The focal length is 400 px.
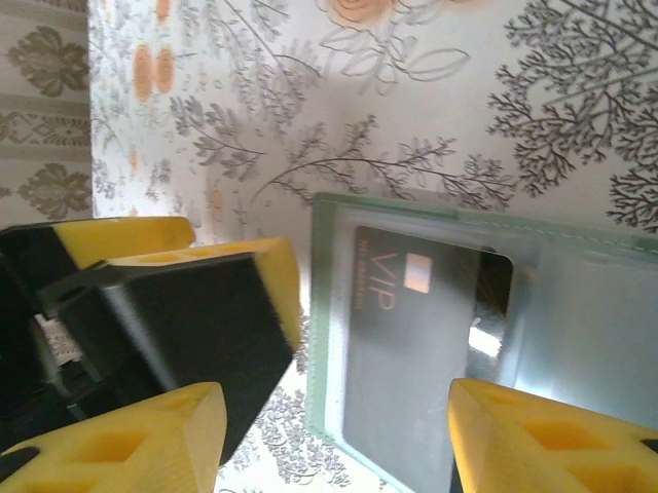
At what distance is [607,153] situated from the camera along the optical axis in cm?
9.1

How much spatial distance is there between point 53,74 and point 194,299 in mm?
468

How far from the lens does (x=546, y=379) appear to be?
105mm

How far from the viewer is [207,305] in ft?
0.33

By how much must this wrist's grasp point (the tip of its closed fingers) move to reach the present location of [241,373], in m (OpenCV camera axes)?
(-0.026, -0.001, 0.015)

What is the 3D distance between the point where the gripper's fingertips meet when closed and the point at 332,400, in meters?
0.08

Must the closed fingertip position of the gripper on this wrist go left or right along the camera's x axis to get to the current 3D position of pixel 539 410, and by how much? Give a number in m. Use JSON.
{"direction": "right", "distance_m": 0.037}

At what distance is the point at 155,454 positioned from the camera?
0.201 ft

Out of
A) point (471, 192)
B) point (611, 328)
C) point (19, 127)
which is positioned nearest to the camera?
point (611, 328)

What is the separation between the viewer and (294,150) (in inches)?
6.80

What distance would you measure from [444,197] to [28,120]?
48.8 centimetres

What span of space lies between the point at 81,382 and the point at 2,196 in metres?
0.47

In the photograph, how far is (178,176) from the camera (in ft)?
0.86

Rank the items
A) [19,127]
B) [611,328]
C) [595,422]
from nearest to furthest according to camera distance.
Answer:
[595,422], [611,328], [19,127]

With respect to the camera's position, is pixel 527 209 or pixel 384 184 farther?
pixel 384 184

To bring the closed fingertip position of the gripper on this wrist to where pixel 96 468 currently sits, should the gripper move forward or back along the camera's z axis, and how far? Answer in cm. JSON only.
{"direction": "back", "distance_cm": 3.5}

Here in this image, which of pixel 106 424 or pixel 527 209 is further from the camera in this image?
pixel 527 209

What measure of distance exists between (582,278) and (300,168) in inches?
4.44

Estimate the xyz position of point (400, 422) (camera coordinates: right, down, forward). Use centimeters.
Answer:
(2.5, 6.4, 14.5)

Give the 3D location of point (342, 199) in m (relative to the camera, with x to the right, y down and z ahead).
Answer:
(0.004, -0.018, 0.154)

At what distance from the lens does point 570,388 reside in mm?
101

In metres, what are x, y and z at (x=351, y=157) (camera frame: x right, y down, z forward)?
(0.007, -0.033, 0.149)

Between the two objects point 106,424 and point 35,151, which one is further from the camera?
point 35,151

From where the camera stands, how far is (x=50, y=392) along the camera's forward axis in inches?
3.90

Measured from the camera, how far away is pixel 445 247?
0.12 m

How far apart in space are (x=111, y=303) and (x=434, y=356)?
0.10m

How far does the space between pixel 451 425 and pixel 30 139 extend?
1.710 feet
